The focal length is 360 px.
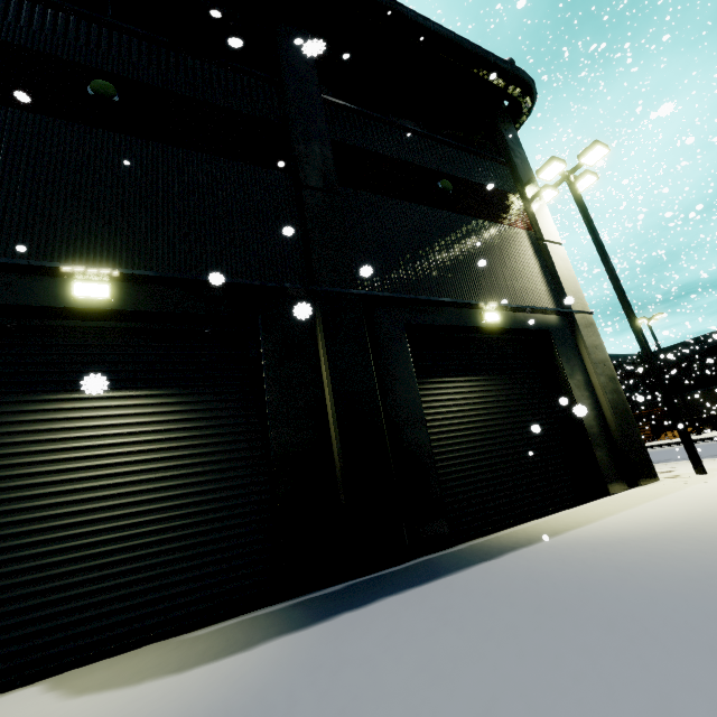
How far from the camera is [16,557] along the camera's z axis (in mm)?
4242

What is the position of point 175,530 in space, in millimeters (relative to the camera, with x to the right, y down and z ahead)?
(-2553, 2397, 4996)

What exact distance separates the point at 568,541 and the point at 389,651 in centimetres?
362

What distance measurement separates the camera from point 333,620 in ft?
12.7

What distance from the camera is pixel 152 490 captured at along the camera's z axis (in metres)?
5.05

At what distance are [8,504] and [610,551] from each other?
744 centimetres

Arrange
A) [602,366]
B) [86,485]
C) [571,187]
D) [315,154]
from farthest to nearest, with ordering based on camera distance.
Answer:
[571,187] → [602,366] → [315,154] → [86,485]

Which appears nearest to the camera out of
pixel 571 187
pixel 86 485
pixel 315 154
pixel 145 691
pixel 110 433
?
pixel 145 691

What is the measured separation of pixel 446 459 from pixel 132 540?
549 cm

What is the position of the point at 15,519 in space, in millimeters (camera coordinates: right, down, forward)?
(-4164, 1950, 4348)

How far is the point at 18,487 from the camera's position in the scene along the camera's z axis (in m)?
4.46

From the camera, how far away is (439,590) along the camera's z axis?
13.7 ft

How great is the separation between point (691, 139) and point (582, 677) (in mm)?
7229

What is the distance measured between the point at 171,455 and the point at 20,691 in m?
2.61

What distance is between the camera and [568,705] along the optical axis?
201 centimetres

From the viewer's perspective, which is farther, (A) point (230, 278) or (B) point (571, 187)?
(B) point (571, 187)

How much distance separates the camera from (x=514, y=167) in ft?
40.1

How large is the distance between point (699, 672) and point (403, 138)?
11.6m

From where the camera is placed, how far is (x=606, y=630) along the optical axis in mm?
2689

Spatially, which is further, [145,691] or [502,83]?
[502,83]

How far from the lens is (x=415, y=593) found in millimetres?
4238

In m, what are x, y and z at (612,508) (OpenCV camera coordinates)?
(5.00, 2.95, 7.06)

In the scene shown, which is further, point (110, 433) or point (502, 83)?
point (502, 83)
